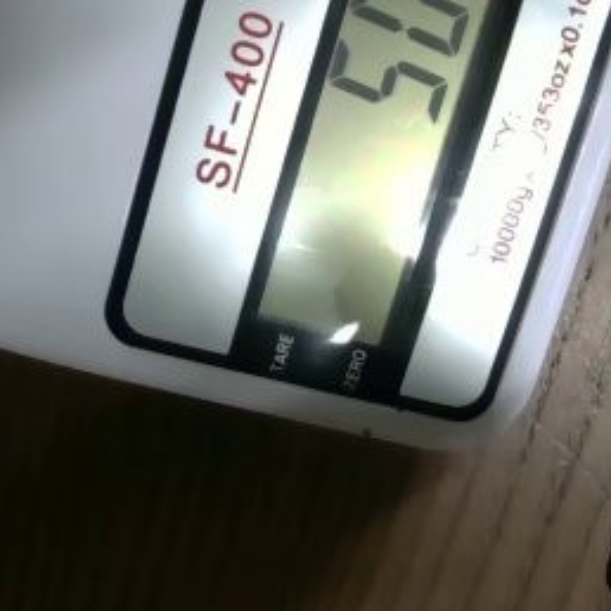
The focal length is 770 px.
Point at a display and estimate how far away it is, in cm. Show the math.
Location: (417, 3)
Opposite edges: (313, 123), (440, 161)
Size in the image = sqrt((440 - 313)^2 + (161 - 123)^2) = 133 px
Physical size: about 1.8 cm
Distance = focal length * physical size / size in the image = 770 * 1.8 / 133 = 10.4 cm
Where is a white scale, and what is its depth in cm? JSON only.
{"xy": [223, 178], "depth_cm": 9.9}
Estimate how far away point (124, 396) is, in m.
0.125
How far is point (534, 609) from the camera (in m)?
0.131
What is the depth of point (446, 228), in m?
0.105
